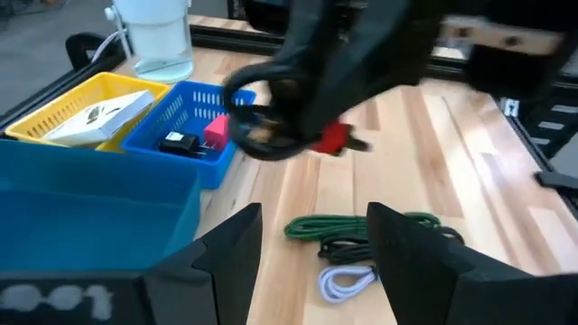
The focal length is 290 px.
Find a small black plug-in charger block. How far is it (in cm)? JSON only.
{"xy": [179, 143], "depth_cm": 35.0}
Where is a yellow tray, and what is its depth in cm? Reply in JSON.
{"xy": [107, 86], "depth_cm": 41.8}
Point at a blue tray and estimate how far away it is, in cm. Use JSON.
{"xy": [99, 208], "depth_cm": 31.6}
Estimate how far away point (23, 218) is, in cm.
29.9
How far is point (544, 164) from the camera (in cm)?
43.1
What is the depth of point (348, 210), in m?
0.341
